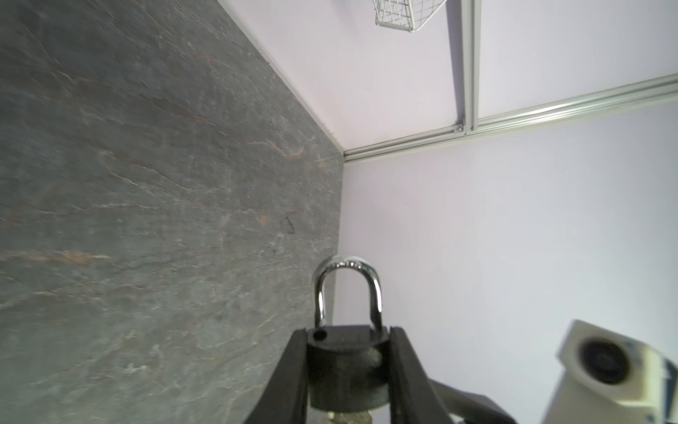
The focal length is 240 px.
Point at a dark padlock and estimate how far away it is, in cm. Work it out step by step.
Pixel: (347, 352)
Opposite edges: (308, 333), (388, 334)
Size in the image = √((388 − 308)² + (334 − 333)²) = 80 px
Real size ≈ 3.0 cm
Distance = focal length × real size ÷ size in the image = 240 × 3.0 ÷ 80 = 9.0 cm
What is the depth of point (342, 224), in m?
0.764
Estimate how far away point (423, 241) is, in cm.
66.3
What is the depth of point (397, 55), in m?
0.519
